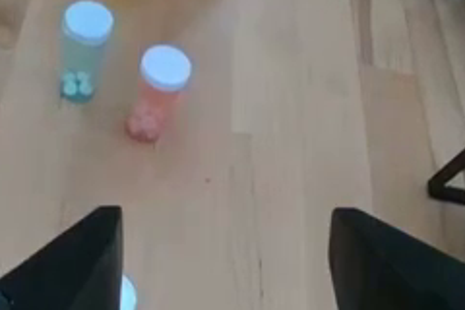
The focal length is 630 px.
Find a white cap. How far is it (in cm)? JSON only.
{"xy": [165, 62], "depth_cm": 33.4}
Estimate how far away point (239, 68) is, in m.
0.429
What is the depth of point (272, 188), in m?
0.380
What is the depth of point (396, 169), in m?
0.411
